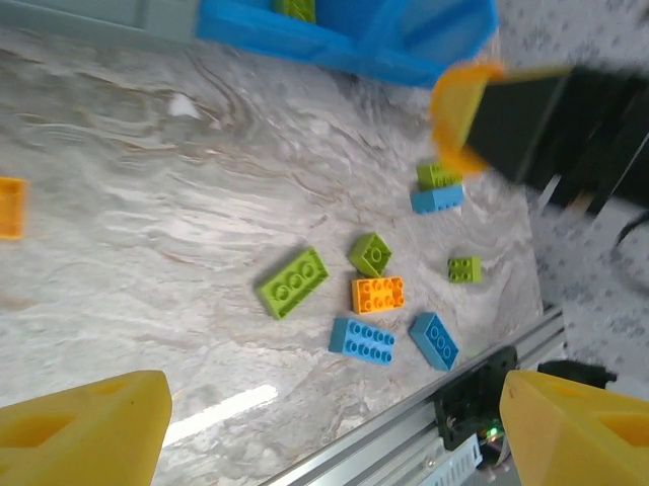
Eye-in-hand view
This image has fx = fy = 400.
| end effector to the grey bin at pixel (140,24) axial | 19 cm |
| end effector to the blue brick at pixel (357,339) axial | 22 cm |
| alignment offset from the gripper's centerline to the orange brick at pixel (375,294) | right 4 cm; down 14 cm |
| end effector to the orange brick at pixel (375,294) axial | 25 cm |
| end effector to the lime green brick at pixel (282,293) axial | 21 cm |
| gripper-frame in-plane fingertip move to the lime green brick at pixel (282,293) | left 4 cm; down 10 cm |
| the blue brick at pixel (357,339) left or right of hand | right |
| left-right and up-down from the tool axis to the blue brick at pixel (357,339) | right 2 cm; down 16 cm |
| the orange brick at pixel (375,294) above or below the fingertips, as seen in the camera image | above |
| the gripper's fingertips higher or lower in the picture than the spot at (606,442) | higher |
